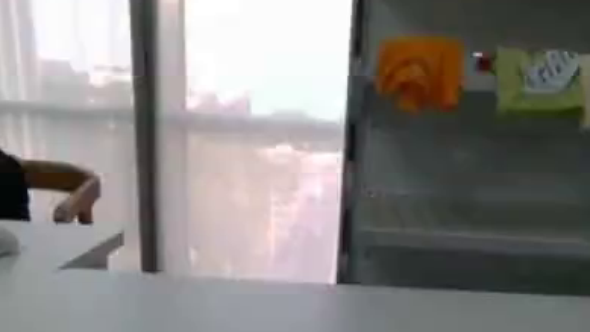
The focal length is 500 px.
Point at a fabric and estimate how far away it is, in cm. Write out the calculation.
Location: (419, 61)
Opposite edges: (378, 74), (461, 74)
Size in pixels = 461 − 378 = 83 px
Physical size ≈ 18.0 cm
Distance = focal length × physical size ÷ size in pixels = 500 × 18.0 ÷ 83 = 108.4 cm
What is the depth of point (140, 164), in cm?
172.6
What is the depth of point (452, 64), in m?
1.078
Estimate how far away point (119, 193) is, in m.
1.780
